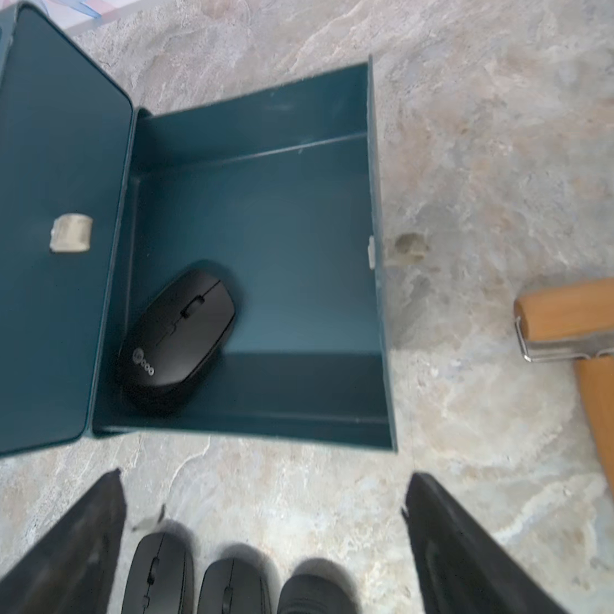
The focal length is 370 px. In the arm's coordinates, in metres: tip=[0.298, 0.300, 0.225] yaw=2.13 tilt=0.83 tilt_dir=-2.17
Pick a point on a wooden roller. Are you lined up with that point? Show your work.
Wooden roller: pixel (575, 311)
Going straight down, the gripper lands at: (389, 429)
Error right in the image ≈ 0.120 m
Error up in the image ≈ 0.070 m
Image right, in the arm's axes = (cos(yaw), sin(yaw)) = (cos(2.13), sin(2.13)) = (-0.531, 0.848)
Image up, in the arm's axes = (-sin(yaw), cos(yaw)) = (-0.848, -0.531)
Move = error right * image right + error up * image up = 0.120 * (-0.531, 0.848) + 0.070 * (-0.848, -0.531) = (-0.123, 0.065) m
Target = tip + move = (0.298, 0.300) + (-0.123, 0.065) = (0.175, 0.365) m
Distance to move = sqrt((-0.123)^2 + 0.065^2) = 0.139 m
Lined up (within 0.02 m)? 0.139 >= 0.02, so no
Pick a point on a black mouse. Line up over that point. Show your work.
Black mouse: pixel (180, 331)
Going straight down, the gripper lands at: (389, 429)
Error right in the image ≈ -0.109 m
Error up in the image ≈ 0.059 m
Image right, in the arm's axes = (cos(yaw), sin(yaw)) = (cos(2.13), sin(2.13)) = (-0.531, 0.848)
Image up, in the arm's axes = (-sin(yaw), cos(yaw)) = (-0.848, -0.531)
Move = error right * image right + error up * image up = -0.109 * (-0.531, 0.848) + 0.059 * (-0.848, -0.531) = (0.008, -0.124) m
Target = tip + move = (0.298, 0.300) + (0.008, -0.124) = (0.306, 0.176) m
Distance to move = sqrt(0.008^2 + (-0.124)^2) = 0.124 m
Lined up before moving (within 0.02 m)? 0.124 >= 0.02, so no
